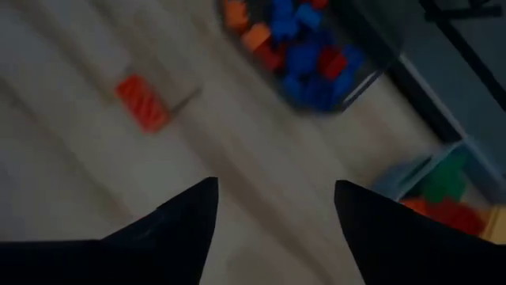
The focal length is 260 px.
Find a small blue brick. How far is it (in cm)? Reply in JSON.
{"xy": [283, 28], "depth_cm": 31.2}
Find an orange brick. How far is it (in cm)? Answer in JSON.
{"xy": [257, 36], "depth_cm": 30.6}
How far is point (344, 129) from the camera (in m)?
0.355
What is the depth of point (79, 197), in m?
0.311
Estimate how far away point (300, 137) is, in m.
0.347
